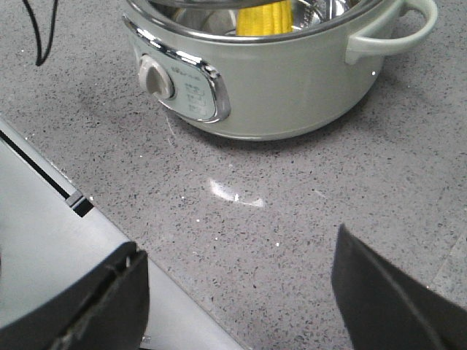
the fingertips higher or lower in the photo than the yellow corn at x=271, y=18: lower
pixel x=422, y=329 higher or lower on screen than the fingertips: lower
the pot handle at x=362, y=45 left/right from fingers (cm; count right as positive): 8.7
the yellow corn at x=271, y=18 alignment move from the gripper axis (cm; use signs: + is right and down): [3.1, -8.1]
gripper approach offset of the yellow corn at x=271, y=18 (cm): 24.4
